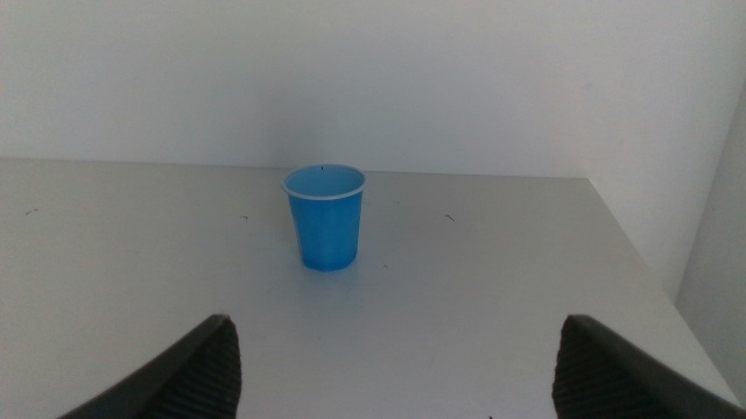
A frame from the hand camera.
<question>Quick question, how long is the cup at x=324, y=218?</question>
<answer>92 millimetres</answer>
<question>The cup at x=324, y=218: how wide?</question>
<answer>55 millimetres</answer>
<question>How far into the scene is the cup at x=324, y=218, counting from the camera?</question>
<answer>414 millimetres</answer>
